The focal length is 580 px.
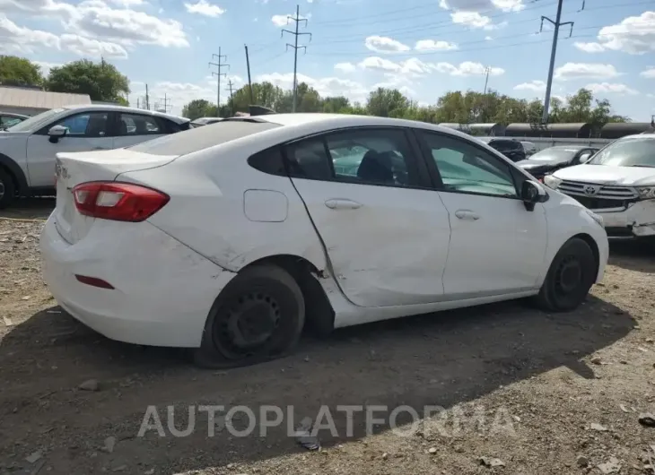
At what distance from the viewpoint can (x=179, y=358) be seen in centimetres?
353

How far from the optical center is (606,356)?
411cm

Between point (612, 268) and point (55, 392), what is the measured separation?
6.31m

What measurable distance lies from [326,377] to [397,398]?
0.45m

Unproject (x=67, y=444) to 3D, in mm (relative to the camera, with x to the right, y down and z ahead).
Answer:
(-1184, 947, 2629)

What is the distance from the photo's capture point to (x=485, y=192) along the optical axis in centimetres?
436

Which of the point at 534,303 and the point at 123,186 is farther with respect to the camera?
the point at 534,303

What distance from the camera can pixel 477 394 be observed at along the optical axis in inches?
132

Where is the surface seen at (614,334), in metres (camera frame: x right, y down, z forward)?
(2.28, 0.77, 4.58)

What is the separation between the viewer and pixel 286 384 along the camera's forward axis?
10.8 feet

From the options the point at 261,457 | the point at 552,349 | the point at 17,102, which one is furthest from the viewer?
the point at 17,102

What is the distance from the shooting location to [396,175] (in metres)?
3.93

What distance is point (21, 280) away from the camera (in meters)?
5.00

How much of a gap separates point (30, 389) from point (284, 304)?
57.0 inches

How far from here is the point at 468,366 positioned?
377 centimetres

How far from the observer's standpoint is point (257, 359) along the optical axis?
351 cm

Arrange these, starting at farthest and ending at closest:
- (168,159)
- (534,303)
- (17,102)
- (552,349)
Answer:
(17,102) → (534,303) → (552,349) → (168,159)

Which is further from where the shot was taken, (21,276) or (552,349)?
(21,276)

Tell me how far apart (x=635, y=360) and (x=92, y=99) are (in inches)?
3369

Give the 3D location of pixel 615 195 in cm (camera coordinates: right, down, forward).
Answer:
(382, -55, 764)

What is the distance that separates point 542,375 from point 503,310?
1.38m

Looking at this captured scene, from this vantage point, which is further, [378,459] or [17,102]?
[17,102]

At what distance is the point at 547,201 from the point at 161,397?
3400 mm
